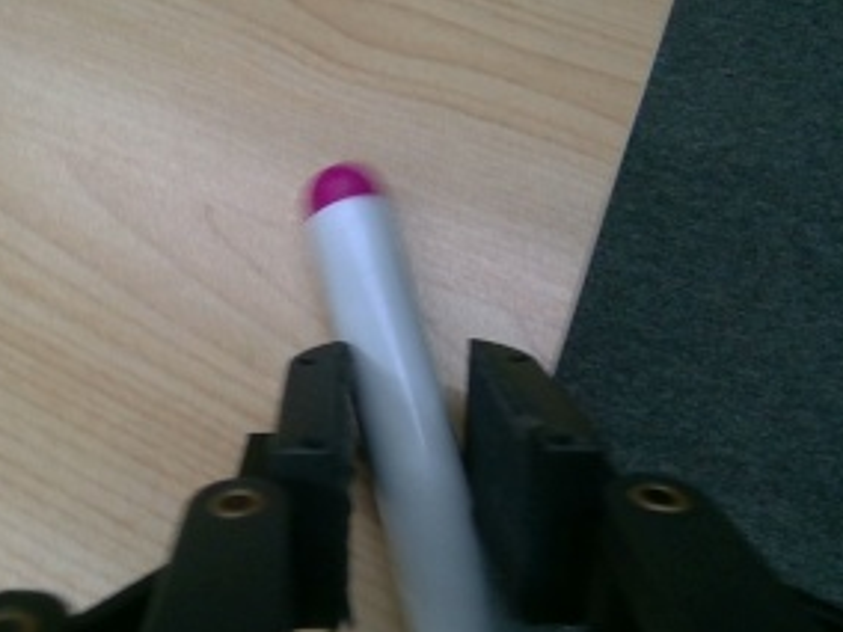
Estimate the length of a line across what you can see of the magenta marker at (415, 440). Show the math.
True size ≈ 1.2 cm
Edge pixels: (371, 454), (451, 430)
Size in the image = √((451 - 371)² + (454 - 430)²) = 84 px
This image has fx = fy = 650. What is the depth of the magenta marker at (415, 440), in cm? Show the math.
Depth = focal length · true size / size in the image = 650 · 1.2 / 84 = 9.3 cm
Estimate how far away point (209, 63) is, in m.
0.14
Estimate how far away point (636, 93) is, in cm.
13.2
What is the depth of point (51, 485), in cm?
11.4
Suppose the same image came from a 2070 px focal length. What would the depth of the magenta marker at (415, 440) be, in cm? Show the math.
Depth = focal length · true size / size in the image = 2070 · 1.2 / 84 = 29.6 cm
